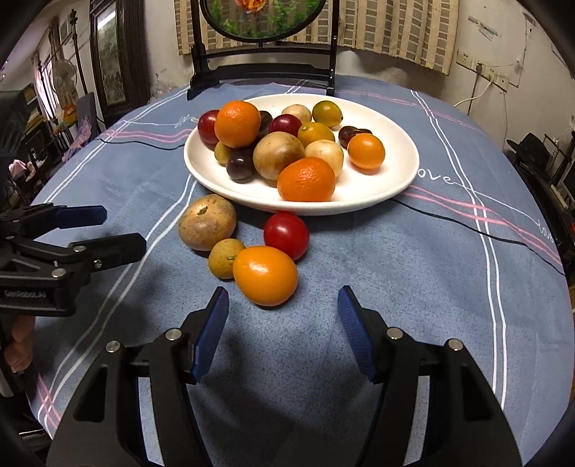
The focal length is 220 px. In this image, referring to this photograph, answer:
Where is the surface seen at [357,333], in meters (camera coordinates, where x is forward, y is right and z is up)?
(0.085, 0.031, -0.042)

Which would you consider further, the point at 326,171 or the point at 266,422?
the point at 326,171

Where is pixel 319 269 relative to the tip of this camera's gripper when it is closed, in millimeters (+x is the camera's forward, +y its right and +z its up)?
(19, 23, 13)

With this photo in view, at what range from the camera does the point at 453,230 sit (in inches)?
6.42

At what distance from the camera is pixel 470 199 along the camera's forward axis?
184 millimetres

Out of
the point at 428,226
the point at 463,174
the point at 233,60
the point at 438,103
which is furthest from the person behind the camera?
the point at 233,60

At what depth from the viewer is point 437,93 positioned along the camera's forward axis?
72.4 cm

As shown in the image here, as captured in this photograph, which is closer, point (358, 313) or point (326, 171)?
point (358, 313)

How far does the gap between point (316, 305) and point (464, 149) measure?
14.19 inches

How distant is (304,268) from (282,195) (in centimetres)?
5.6

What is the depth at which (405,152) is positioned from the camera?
203 mm

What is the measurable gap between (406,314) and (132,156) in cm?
38.0

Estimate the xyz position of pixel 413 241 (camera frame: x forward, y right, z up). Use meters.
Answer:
(0.158, 0.105, -0.006)

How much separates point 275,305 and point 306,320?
22 mm

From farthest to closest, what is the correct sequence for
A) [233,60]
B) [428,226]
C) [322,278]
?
1. [233,60]
2. [428,226]
3. [322,278]

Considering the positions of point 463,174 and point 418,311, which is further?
point 463,174

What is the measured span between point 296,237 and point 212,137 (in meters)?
0.155

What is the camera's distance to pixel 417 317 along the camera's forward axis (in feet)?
0.399

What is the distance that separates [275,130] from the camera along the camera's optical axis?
21.8 cm

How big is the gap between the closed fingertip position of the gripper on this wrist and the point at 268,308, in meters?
0.015

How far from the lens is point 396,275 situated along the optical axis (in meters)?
0.142

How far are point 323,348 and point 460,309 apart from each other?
0.110m

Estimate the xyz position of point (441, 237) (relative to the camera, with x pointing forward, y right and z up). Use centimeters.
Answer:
(16.0, 13.8, -0.2)

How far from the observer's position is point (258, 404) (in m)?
0.094

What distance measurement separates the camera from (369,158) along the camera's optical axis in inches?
7.57

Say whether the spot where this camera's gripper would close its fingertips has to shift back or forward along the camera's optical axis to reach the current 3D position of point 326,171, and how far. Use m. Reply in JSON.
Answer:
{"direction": "forward", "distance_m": 0.023}

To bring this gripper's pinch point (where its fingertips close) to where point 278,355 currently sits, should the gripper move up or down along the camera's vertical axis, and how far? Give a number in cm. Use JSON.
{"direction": "down", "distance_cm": 3.2}
